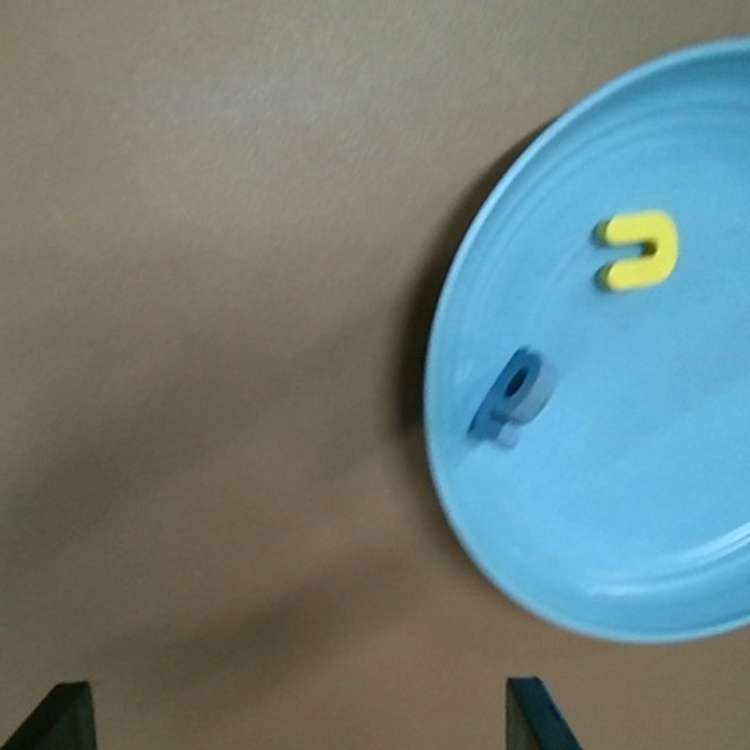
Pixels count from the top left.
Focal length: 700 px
**Teleop check: in the wrist view, should I jog up or down to line up with the small dark blue letter located at (511, 399), and how far?**
Up by 0.064 m.

**Teleop check: in the wrist view, should I jog up or down to line up with the yellow u-shaped letter located at (666, 249), and how far?**
Up by 0.112 m.

**left or right of the gripper, the yellow u-shaped letter located at (666, 249)?**
Right.

**How far is the small dark blue letter located at (511, 399) displaced sideways from the gripper fingers?**
Right by 0.063 m.

